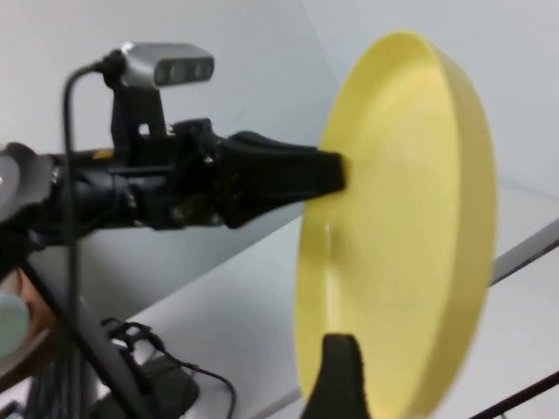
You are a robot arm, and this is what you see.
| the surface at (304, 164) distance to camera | 31.8cm |
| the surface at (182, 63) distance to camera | 35.4cm |
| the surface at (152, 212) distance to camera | 30.0cm |
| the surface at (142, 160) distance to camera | 32.9cm |
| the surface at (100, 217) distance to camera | 33.8cm |
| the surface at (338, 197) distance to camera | 34.0cm |
